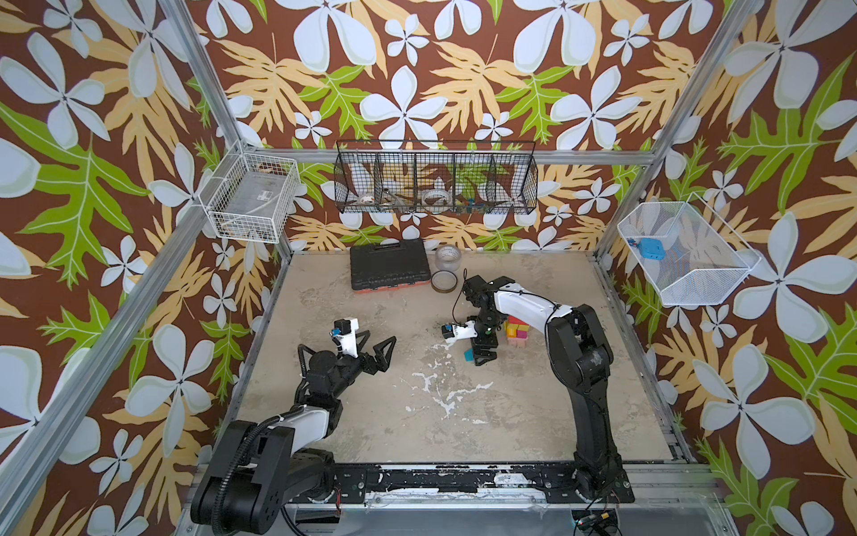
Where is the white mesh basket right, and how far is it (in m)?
(704, 258), 0.784 m
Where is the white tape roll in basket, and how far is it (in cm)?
(432, 196), 99.8 cm
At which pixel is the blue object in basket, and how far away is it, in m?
(650, 248), 0.871 m
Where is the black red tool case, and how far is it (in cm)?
(391, 265), 114.6 cm
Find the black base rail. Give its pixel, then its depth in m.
(561, 483), 0.756 m
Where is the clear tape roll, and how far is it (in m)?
(448, 257), 1.213 m
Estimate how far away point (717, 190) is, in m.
0.757
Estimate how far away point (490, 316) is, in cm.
82.1
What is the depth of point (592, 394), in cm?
58.4
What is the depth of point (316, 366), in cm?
66.6
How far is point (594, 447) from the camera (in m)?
0.628
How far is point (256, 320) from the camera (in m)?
1.059
